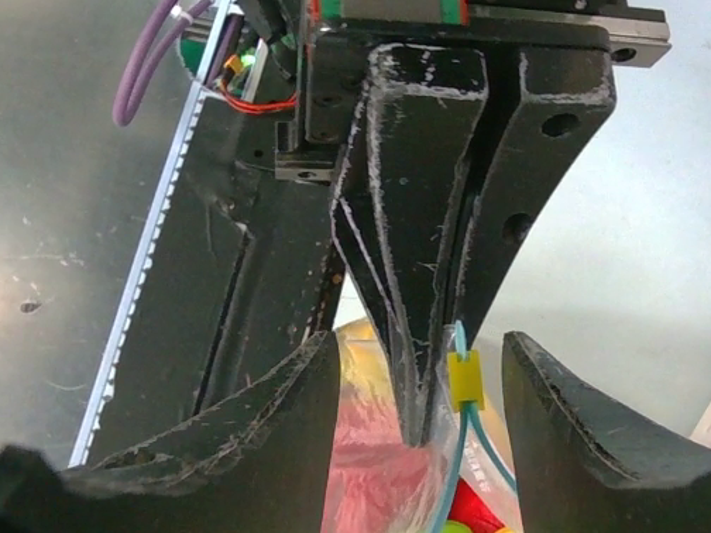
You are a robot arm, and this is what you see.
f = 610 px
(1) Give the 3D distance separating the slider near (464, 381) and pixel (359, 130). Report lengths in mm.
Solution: 74 millimetres
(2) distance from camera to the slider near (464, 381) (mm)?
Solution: 166 millimetres
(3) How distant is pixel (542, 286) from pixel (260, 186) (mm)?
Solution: 212 millimetres
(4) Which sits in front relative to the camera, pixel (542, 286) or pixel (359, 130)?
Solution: pixel (359, 130)
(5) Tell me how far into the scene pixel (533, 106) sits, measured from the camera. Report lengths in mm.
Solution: 118 millimetres
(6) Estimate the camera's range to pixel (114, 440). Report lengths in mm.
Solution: 408 millimetres
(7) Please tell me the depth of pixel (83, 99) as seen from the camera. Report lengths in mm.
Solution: 463 millimetres
